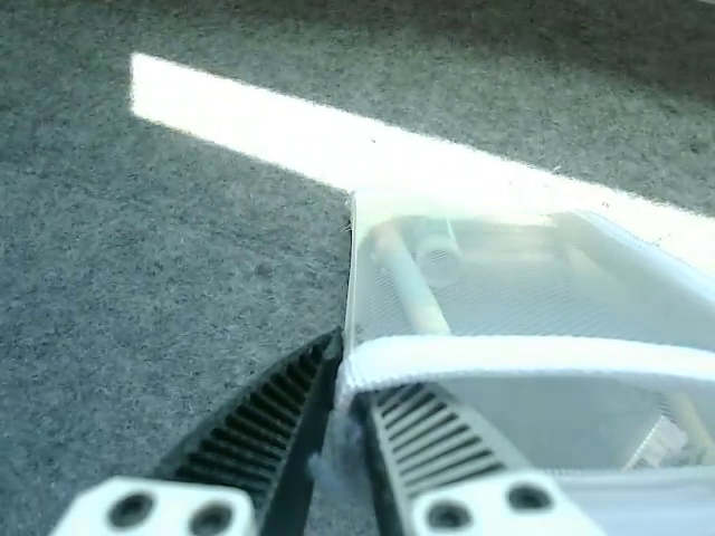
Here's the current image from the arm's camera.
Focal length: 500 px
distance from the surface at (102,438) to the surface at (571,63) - 36.4 centimetres
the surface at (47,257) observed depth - 28.5 centimetres
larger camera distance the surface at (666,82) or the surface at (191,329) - the surface at (666,82)
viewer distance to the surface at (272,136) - 31.9 centimetres
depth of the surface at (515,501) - 7.1 centimetres
